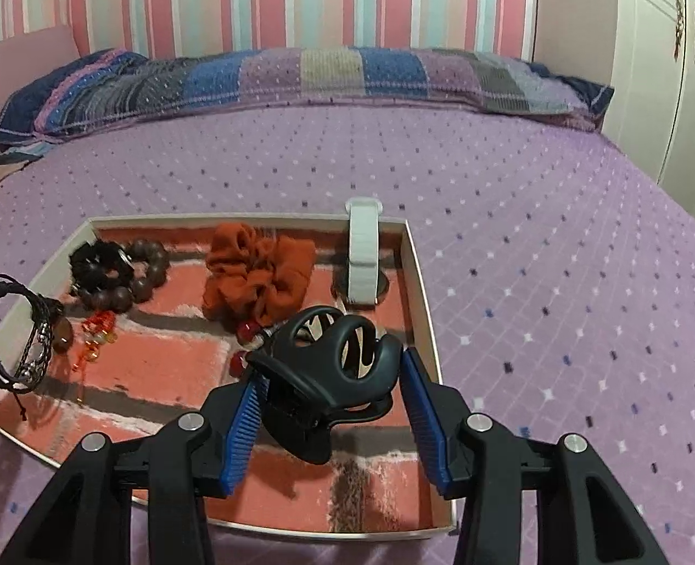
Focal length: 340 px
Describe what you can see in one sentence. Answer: A gripper is at a black hair claw clip over a shallow brick-patterned tray of bracelets, an orange scrunchie and a light-strapped item, on a bed with a purple patterned cover.
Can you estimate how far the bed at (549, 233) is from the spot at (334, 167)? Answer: 0.293 meters
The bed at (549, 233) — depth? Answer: 0.340 meters
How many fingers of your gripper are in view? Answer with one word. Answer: Two
